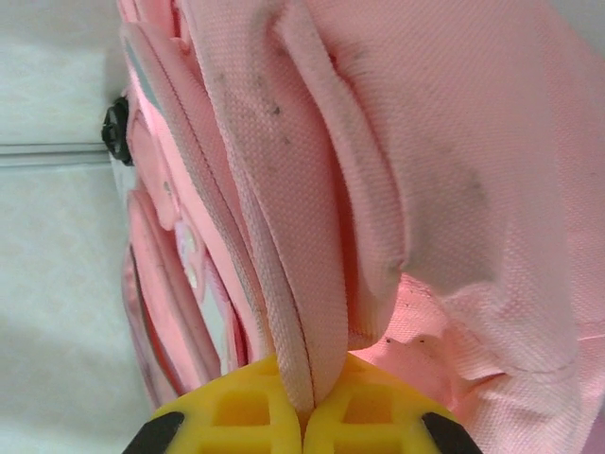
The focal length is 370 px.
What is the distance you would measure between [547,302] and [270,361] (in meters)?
0.062

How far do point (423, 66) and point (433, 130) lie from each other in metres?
0.012

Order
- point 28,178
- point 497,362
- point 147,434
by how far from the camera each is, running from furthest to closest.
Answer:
point 28,178, point 497,362, point 147,434

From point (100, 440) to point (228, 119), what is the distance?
720mm

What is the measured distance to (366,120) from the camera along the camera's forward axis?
6.7 cm

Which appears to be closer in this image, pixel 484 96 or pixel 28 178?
pixel 484 96

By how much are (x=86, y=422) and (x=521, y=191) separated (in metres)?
0.721

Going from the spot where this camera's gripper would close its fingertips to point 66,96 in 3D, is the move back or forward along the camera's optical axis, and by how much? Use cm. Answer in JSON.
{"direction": "forward", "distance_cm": 37.0}

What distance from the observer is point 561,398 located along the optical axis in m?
0.088

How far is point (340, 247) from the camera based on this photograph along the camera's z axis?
0.071 metres

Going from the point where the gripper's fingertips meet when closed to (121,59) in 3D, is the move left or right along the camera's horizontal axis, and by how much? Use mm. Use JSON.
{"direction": "left", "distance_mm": 202}

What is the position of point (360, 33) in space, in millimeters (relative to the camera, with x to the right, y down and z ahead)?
(11, -37, 69)

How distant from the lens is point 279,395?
0.228 ft

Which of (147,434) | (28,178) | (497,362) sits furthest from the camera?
(28,178)

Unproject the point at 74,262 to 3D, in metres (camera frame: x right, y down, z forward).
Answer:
(-0.384, 0.054, 0.621)

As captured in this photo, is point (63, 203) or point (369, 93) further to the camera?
point (63, 203)

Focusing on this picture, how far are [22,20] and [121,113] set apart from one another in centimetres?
17.7

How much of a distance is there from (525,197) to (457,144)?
2.0 centimetres

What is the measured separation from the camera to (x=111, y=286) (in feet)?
2.129

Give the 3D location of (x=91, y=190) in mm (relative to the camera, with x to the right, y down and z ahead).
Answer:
(-374, -70, 655)

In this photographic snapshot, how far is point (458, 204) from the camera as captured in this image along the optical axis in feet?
0.231

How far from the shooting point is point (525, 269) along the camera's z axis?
3.00 inches

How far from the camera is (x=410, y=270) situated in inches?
2.80

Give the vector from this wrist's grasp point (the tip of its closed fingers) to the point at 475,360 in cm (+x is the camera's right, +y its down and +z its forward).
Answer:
(4.4, -0.2, 0.2)

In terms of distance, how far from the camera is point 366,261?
7.0cm

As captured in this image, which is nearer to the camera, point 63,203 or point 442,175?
point 442,175

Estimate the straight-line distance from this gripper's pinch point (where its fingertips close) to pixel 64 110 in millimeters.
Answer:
552
